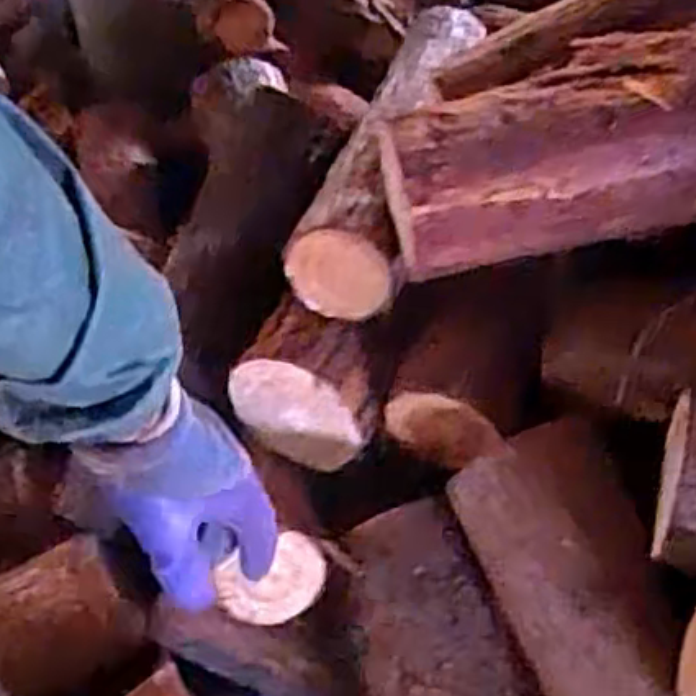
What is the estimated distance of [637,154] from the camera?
792 millimetres

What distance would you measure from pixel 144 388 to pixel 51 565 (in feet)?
1.876

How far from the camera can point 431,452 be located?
0.942 metres

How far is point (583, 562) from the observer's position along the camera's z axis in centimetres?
81.4

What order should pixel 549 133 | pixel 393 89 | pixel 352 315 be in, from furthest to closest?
pixel 393 89
pixel 352 315
pixel 549 133

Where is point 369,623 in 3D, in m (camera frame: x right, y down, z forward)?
(0.018, 0.233, 0.849)

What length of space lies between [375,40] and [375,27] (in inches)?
0.89

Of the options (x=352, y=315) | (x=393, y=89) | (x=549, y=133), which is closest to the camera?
(x=549, y=133)

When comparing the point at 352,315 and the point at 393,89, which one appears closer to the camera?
the point at 352,315

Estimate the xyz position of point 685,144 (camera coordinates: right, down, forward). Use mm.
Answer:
(264, -158, 789)

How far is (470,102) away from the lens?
81.9cm

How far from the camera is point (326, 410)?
0.932m

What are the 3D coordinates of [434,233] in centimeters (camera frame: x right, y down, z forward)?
(6.9, -9.0, 80.5)

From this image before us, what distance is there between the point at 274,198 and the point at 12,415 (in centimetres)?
71.0

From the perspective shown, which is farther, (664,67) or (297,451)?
(297,451)

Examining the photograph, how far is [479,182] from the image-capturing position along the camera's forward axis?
79.4 cm

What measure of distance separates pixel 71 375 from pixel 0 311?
48 millimetres

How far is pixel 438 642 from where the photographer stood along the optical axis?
2.721 feet

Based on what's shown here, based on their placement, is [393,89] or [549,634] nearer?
[549,634]

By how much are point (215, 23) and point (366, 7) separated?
0.206m

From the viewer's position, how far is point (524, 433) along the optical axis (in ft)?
2.814

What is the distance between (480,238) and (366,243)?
126 millimetres

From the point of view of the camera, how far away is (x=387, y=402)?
912 millimetres
